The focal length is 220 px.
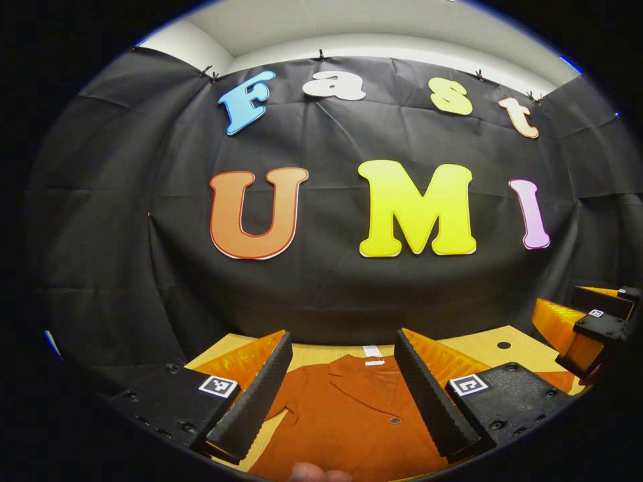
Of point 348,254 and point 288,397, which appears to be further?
point 348,254

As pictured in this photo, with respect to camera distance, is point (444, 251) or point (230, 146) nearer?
point (444, 251)

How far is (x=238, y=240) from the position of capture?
1.921 ft

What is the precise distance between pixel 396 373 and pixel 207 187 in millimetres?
830

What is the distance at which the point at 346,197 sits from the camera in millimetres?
554

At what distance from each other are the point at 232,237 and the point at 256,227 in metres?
0.086

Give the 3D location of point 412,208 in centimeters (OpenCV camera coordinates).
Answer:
(23.7, -9.9, 52.2)

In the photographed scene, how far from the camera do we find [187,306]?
0.632 m

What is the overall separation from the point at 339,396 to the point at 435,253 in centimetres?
47.4

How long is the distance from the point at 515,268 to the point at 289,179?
769 millimetres

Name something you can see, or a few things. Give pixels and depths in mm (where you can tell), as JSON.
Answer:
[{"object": "white neck label", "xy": [373, 352], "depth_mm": 558}, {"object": "rust-orange collared garment", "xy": [341, 422]}, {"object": "wooden table", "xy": [489, 342], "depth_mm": 458}, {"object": "dark button", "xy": [394, 420]}]

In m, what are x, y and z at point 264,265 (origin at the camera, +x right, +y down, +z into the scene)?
(-0.158, 0.075, 0.575)

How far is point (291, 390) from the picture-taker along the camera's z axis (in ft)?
1.223

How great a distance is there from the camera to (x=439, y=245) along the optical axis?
1.669 ft

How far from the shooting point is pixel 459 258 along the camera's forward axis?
50.2 cm

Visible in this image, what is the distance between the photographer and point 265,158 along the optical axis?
597 millimetres

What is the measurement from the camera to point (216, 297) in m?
0.618
